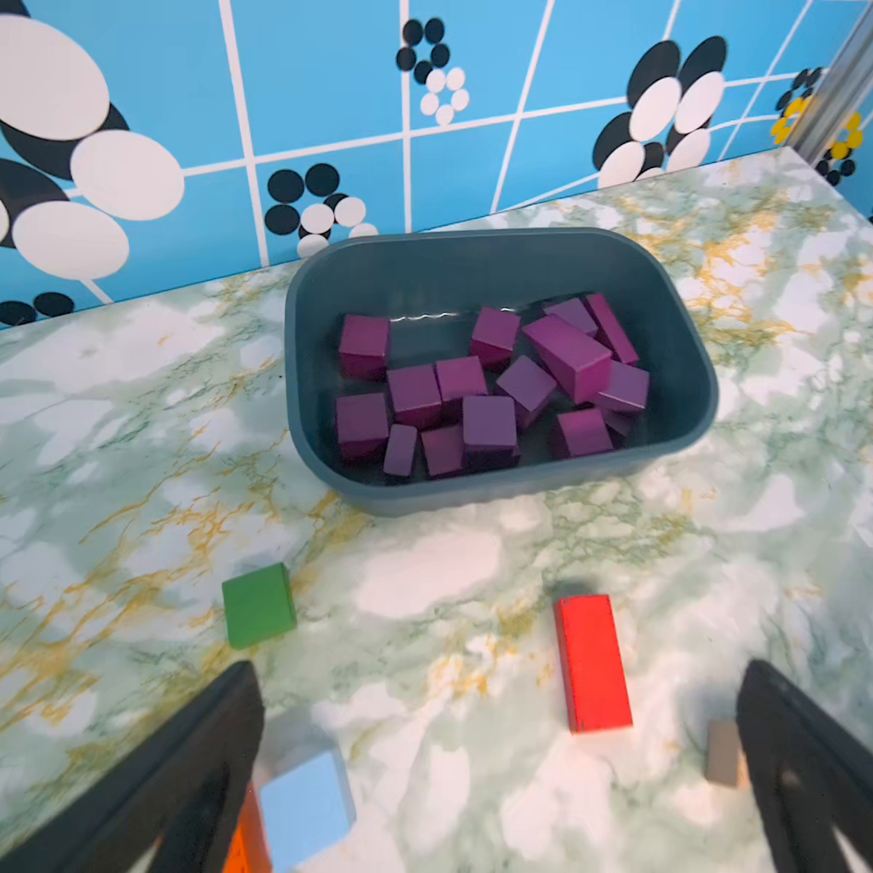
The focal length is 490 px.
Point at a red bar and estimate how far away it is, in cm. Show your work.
Location: (594, 677)
Edge pixels: (562, 667), (620, 658)
Span in the image = √((620 - 562)² + (667 - 658)²) = 59 px
Actual span ≈ 3.1 cm
Depth = focal length × actual span / span in the image = 490 × 3.1 / 59 = 25.7 cm
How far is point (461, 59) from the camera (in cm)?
33.9
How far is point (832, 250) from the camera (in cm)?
48.5
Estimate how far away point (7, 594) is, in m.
0.24
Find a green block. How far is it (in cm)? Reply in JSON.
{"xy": [260, 616], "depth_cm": 24.3}
